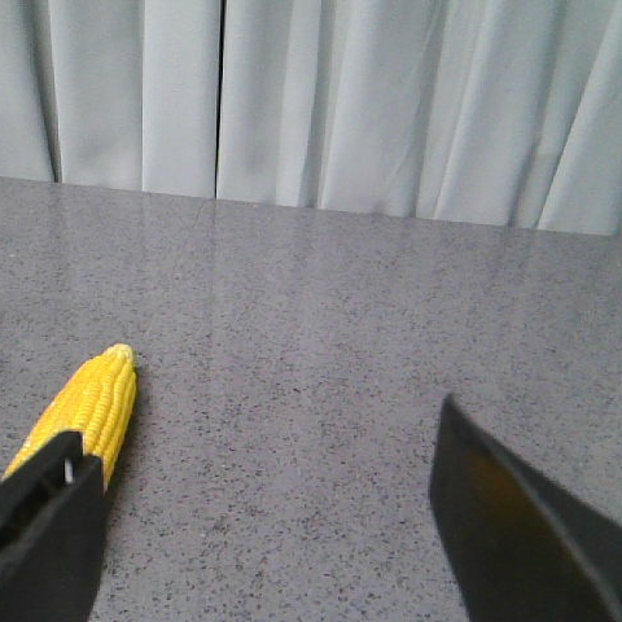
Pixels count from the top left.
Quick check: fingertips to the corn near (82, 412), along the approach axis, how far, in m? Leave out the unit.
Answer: 0.219
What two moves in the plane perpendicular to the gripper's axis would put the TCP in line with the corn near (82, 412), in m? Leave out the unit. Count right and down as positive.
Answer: (-0.101, 0.119)
